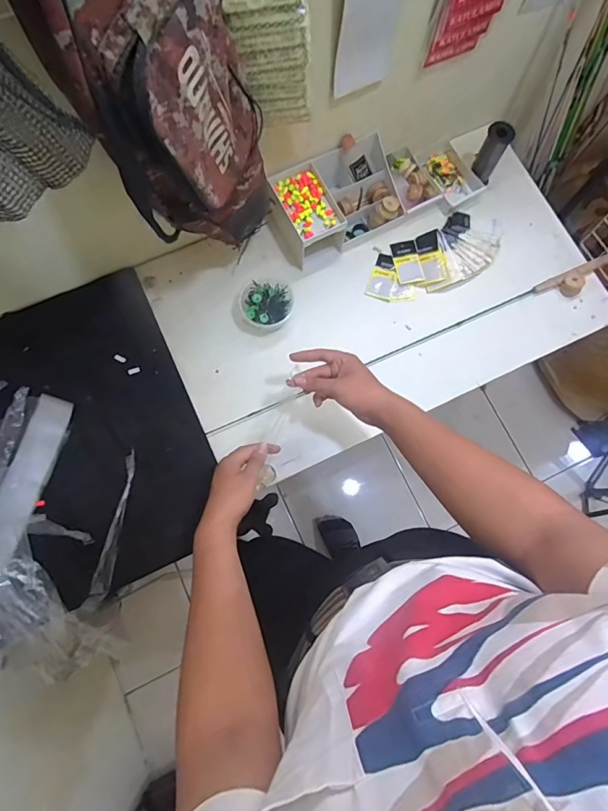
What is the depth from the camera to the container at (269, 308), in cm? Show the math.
Edges: (239, 302), (293, 302)
Actual size across the view ≈ 10.1 cm
Size in pixels = 293 − 239 = 54 px
Focal length ≈ 430 px
Distance = focal length × actual size ÷ size in pixels = 430 × 10.1 ÷ 54 = 80.4 cm
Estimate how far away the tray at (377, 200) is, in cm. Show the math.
Edges: (271, 227), (457, 155)
Actual size across the view ≈ 38.3 cm
Size in pixels = √((457 − 271)² + (227 − 155)²) = 199 px
Distance = focal length × actual size ÷ size in pixels = 430 × 38.3 ÷ 199 = 82.8 cm
